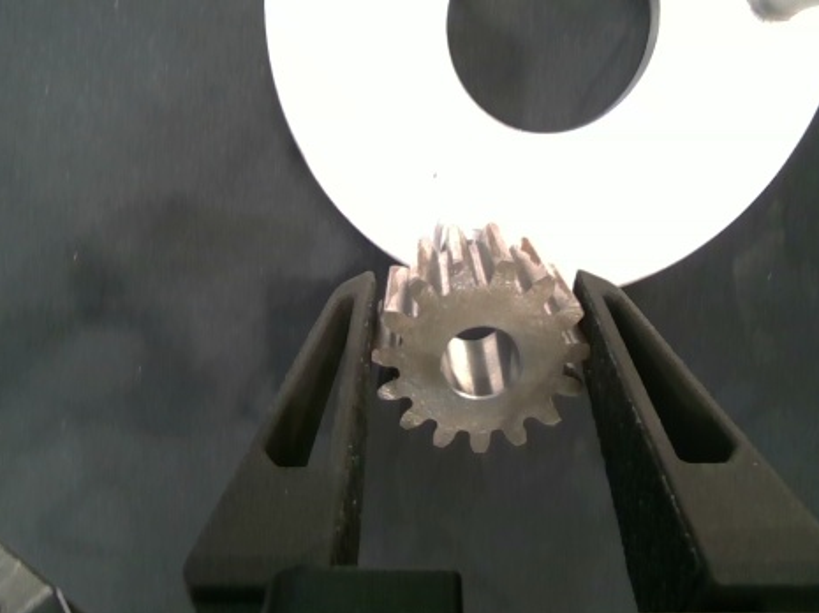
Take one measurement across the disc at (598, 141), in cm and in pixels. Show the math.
Physical size ~ 12.5 cm
Endpoints: (296, 141), (798, 141)
Size in pixels = 798 - 296 = 502 px
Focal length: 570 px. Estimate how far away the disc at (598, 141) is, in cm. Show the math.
Distance from the camera = focal length * physical size / size in pixels = 570 * 12.5 / 502 = 14.2 cm
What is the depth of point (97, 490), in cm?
20.1
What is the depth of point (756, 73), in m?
0.135
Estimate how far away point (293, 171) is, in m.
0.157
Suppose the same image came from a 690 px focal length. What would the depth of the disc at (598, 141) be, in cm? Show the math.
Distance from the camera = focal length * physical size / size in pixels = 690 * 12.5 / 502 = 17.2 cm
